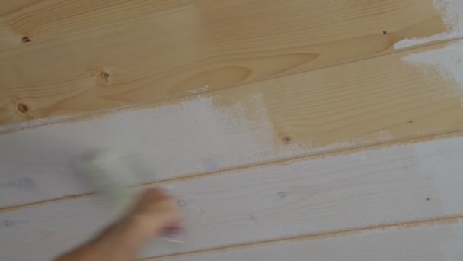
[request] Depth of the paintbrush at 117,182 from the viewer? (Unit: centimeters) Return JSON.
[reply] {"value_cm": 125.3}
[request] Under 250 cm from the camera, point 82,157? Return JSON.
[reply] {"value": true}
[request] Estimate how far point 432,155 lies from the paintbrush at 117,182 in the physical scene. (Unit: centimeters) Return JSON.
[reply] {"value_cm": 46.0}
